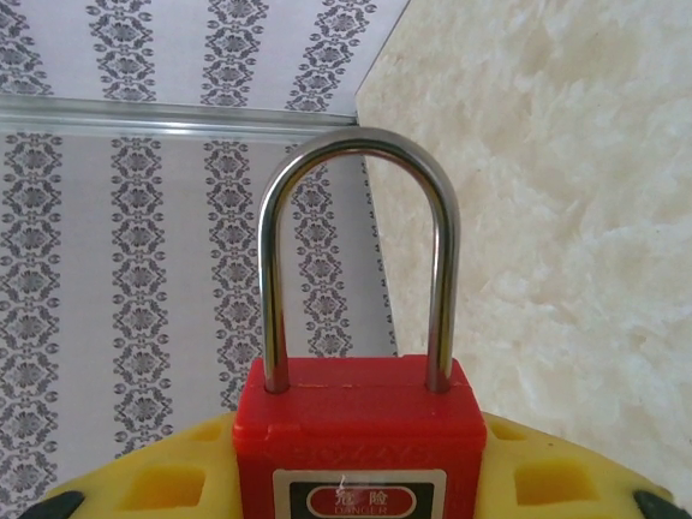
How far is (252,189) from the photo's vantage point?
0.752 meters

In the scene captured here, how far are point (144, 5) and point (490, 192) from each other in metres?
0.444

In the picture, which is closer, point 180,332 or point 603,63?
point 603,63

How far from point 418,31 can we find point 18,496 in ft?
2.378

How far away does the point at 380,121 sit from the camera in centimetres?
67.9

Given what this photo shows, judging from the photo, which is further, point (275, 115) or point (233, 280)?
point (275, 115)

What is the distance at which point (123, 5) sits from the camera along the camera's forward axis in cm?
53.2

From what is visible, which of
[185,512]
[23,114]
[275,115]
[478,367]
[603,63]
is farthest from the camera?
[275,115]

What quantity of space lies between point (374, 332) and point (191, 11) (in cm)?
50.6

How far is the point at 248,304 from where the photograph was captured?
0.695 metres

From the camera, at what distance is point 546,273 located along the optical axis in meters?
0.397

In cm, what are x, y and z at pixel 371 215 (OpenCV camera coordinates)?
(4.4, -7.4, 80.8)

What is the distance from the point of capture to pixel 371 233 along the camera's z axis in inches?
31.38

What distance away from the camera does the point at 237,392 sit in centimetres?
65.3

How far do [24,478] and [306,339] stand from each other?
0.388 m

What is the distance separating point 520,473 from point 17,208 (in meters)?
0.737

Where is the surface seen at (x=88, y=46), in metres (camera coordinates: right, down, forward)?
(-0.323, -0.267, 0.579)

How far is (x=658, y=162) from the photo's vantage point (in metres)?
0.303

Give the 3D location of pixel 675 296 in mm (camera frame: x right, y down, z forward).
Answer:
(206, 23, 297)

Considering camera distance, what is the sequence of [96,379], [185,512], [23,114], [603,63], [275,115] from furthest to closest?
[275,115], [23,114], [96,379], [603,63], [185,512]

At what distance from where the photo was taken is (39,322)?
0.596 m

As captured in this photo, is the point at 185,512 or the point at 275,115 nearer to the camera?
the point at 185,512

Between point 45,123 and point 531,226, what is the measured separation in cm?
66.1
